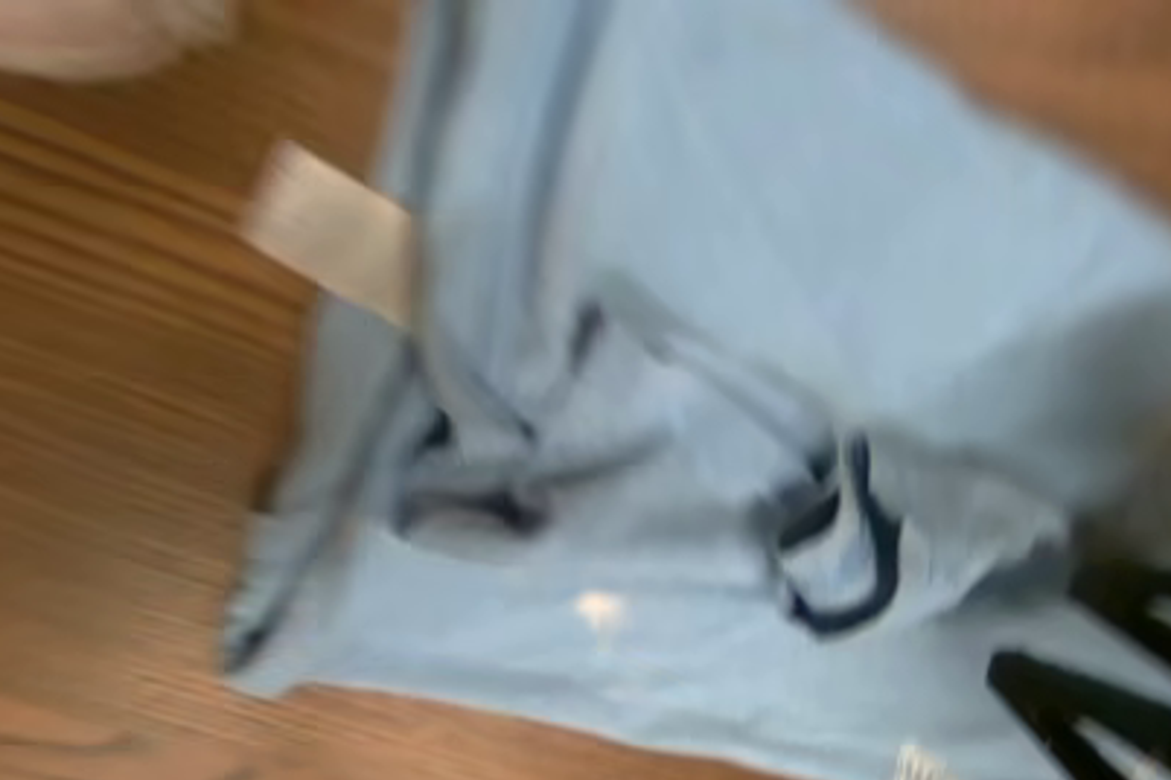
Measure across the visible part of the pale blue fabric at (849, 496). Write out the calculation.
True size ≈ 20.9 cm
Edges: (798, 777), (928, 70)
Size in pixels = √((928 − 798)² + (777 − 70)²) = 719 px
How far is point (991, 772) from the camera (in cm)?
31.8
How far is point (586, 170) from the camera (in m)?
0.229
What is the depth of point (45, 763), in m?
0.286
